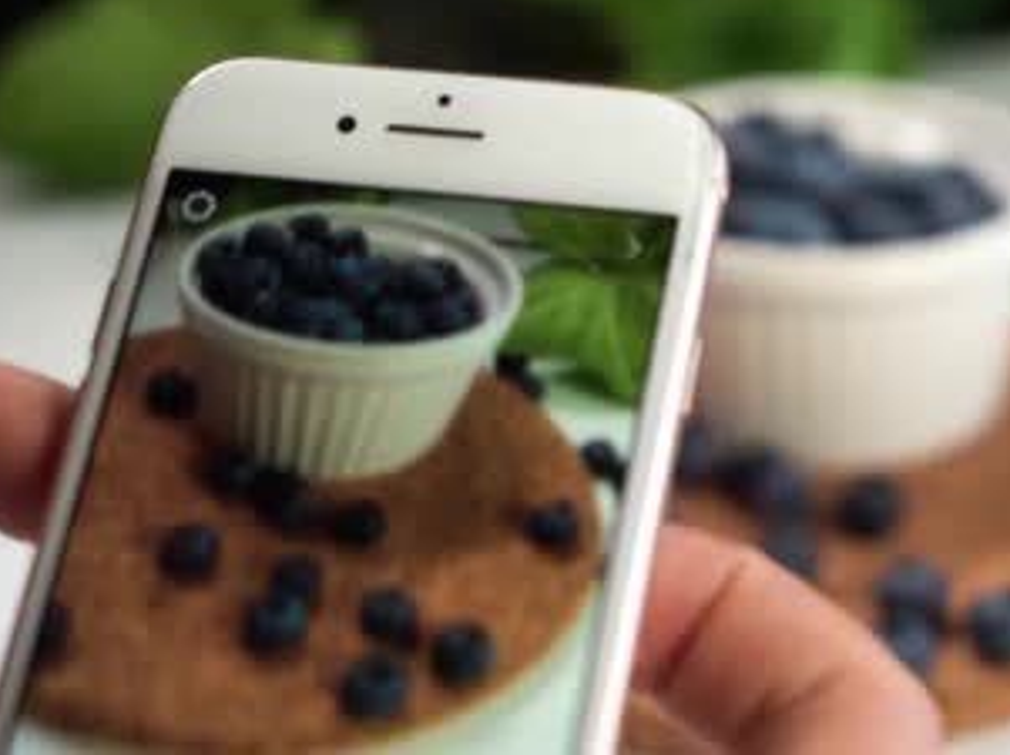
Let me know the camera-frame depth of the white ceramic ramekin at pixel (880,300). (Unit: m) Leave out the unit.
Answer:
0.714
